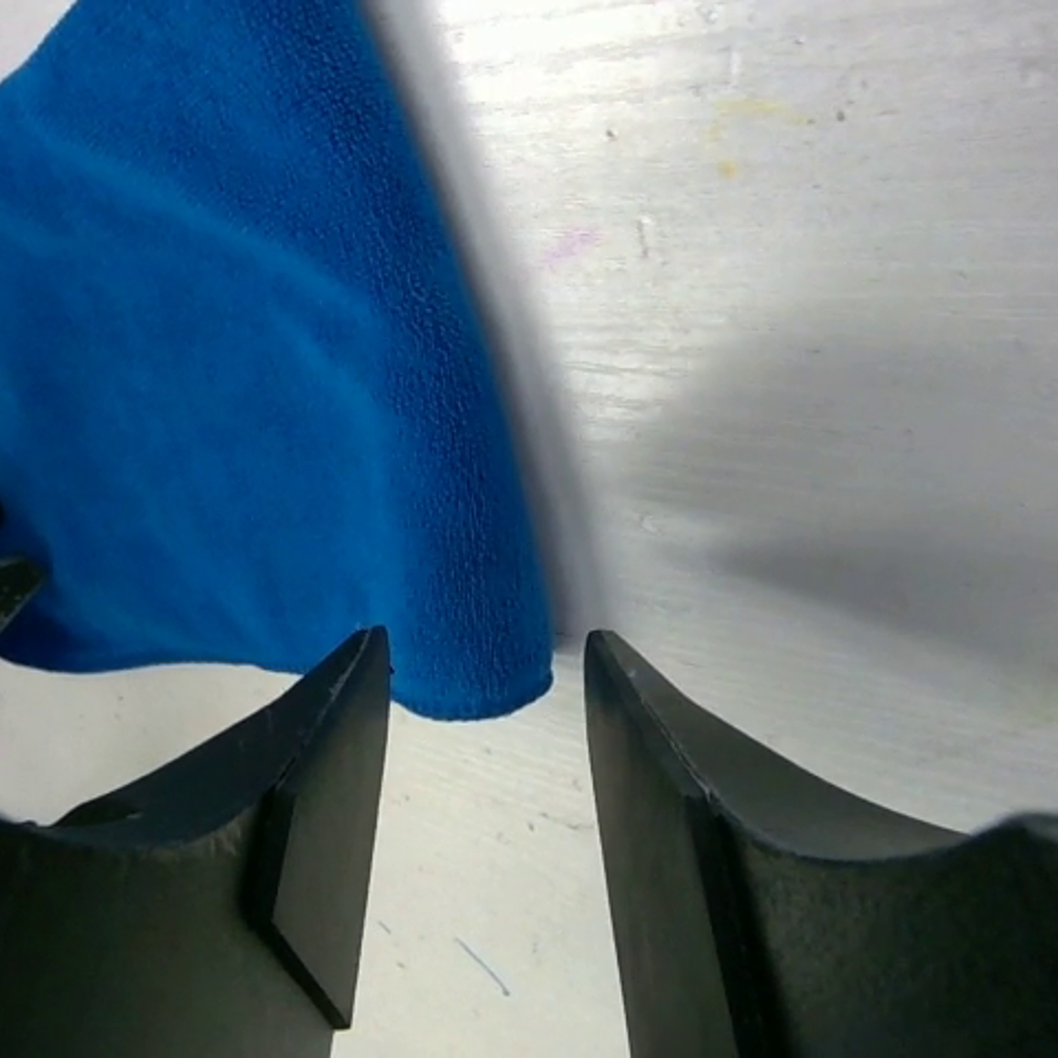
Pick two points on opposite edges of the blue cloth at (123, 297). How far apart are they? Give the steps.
Physical span ≈ 16.2 cm
Edges: (37, 48), (250, 663)
Apparent span = √((250 - 37)² + (663 - 48)²) = 651 px
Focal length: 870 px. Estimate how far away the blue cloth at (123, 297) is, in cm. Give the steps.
Distance from the camera = focal length × physical span / apparent span = 870 × 16.2 / 651 = 21.6 cm
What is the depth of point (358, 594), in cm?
20.7
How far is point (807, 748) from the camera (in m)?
0.168
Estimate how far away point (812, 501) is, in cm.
14.5
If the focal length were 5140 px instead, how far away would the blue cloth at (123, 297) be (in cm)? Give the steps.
Distance from the camera = focal length × physical span / apparent span = 5140 × 16.2 / 651 = 127.9 cm
